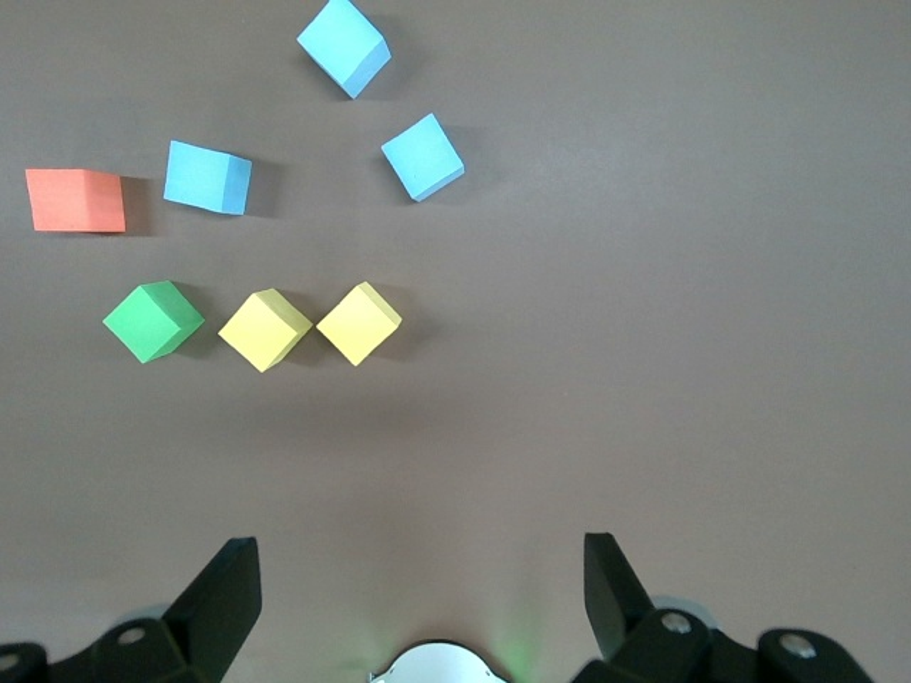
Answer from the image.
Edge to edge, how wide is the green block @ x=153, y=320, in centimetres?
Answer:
about 7.8 centimetres
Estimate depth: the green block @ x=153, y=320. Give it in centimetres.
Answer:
about 58.1 centimetres
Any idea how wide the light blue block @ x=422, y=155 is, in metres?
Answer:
about 0.059 metres
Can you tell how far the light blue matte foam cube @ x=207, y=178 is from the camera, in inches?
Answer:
about 21.7 inches
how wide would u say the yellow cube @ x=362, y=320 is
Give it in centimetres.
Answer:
about 6.9 centimetres
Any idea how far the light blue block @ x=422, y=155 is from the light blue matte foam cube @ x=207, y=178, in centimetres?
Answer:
about 21.9 centimetres
